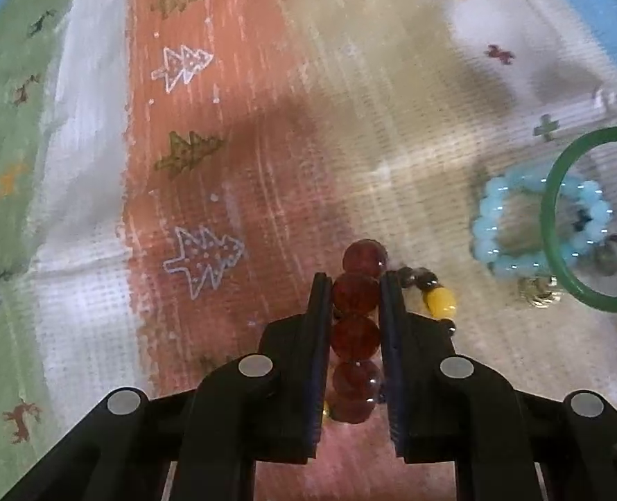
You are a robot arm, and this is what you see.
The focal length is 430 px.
Please report how much more distance separates the camera from the spot at pixel 303,105 than from the spot at pixel 315,480. Use millimeters. Return JSON.
=> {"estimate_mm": 56}
Find the distance between the red beads located at 355,337 and the camera. Use millimeters. Return JSON.
=> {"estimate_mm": 118}
Does the camera see the spot at pixel 247,340 at a greater distance than the spot at pixel 267,447? Return JSON.
=> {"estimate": true}
Quick sanity check: the spot at pixel 446,113 more than 500mm out from the camera? Return JSON.
=> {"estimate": false}
Checking: how far is the spot at pixel 594,265 from my camera right now? Use millimeters. Return JSON.
=> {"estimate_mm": 174}
How far away does the spot at pixel 500,312 sit from the point where this was shot? Use millimeters. Return JSON.
=> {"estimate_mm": 180}
